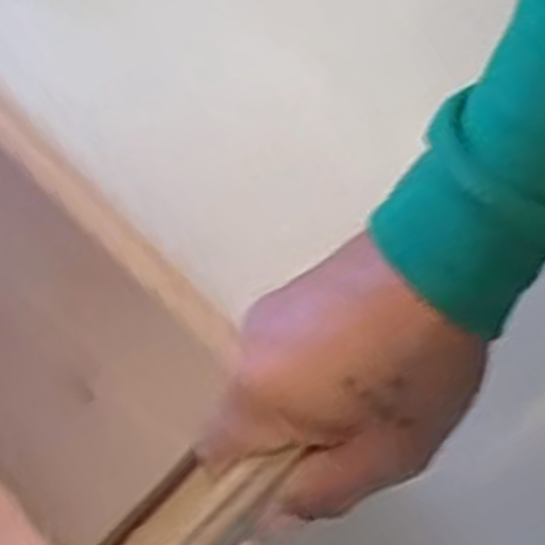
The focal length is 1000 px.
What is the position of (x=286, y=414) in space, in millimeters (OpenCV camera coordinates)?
(5, 49, 359)

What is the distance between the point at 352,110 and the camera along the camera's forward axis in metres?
0.714

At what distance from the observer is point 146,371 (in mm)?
550

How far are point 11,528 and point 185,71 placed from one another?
341 millimetres

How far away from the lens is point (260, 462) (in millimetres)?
376

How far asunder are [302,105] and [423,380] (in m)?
0.396

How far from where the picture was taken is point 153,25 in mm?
699

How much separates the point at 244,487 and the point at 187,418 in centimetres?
17.0

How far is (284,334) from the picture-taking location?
1.195 feet

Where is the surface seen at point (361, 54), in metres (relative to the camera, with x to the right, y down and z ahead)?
(0.065, -0.160, 0.716)

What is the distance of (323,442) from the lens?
367 mm

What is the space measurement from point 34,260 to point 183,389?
111mm

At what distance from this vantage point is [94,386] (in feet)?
1.774

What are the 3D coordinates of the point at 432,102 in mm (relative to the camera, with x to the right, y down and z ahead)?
(117, -124, 716)

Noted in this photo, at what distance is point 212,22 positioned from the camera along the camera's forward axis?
27.70 inches

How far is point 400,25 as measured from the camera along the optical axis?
718mm

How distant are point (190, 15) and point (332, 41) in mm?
105
